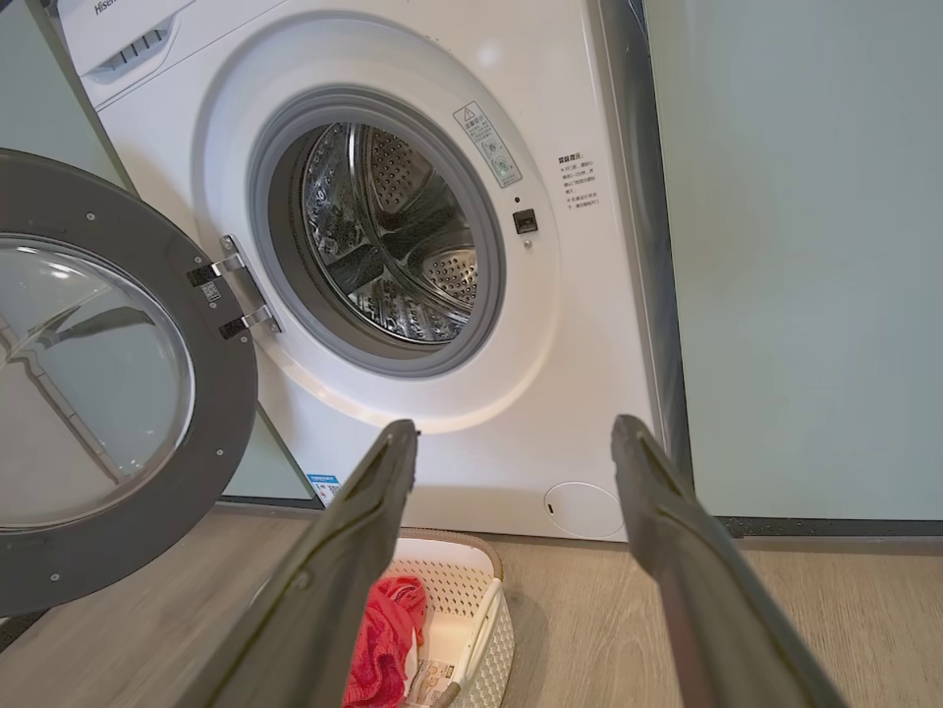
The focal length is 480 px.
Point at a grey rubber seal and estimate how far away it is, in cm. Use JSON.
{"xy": [386, 355], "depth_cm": 64.9}
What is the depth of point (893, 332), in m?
0.433
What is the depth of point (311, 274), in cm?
67.8
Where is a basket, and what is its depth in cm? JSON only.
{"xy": [447, 559], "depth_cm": 61.0}
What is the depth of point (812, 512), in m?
0.560
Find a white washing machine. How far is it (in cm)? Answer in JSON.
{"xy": [499, 237], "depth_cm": 50.9}
